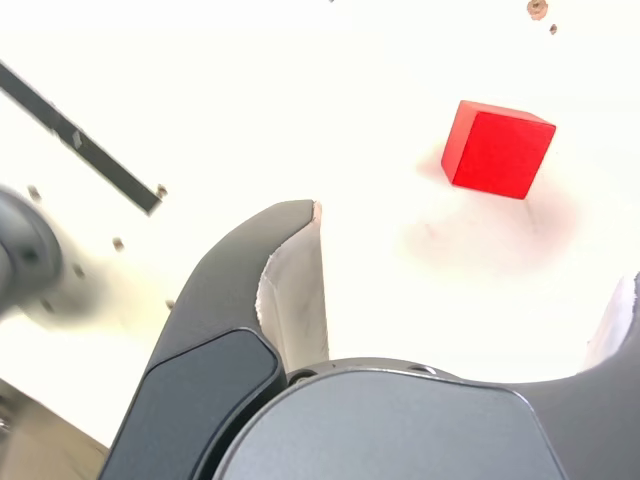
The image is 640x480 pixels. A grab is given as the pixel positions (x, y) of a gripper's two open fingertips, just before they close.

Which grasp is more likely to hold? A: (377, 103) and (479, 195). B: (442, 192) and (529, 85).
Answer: B

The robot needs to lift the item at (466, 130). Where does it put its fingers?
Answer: [[436, 92], [533, 190]]

